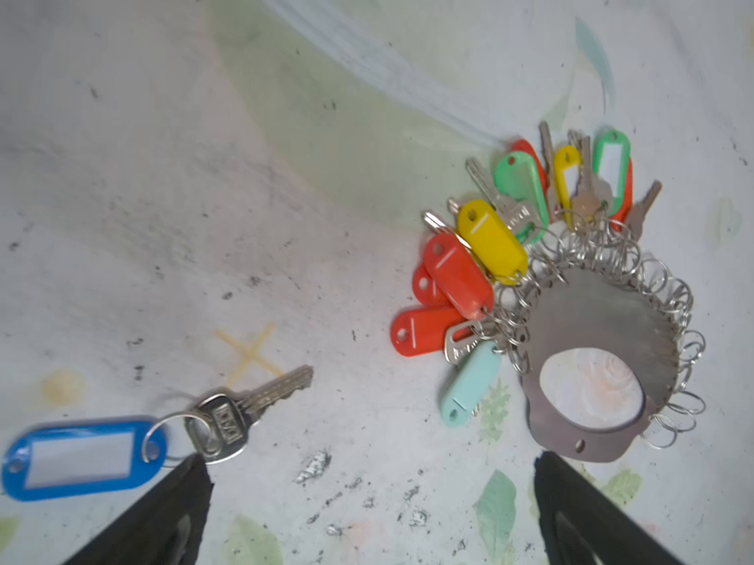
Prompt: Sorting the key at (x=637, y=214) and the red tag at (x=456, y=274) by pixel x in ascending order, which comes first, the key at (x=637, y=214) or the red tag at (x=456, y=274)?
Response: the red tag

Prompt: Which direction, right or left, in the image should the key at (x=637, y=214) be carried to place it onto the yellow tag at (x=482, y=229)?
Response: left

Prompt: If the camera were rotated 180 degrees about its viewing axis, would the red tag at (x=456, y=274) appear to the left of the gripper?
Response: yes

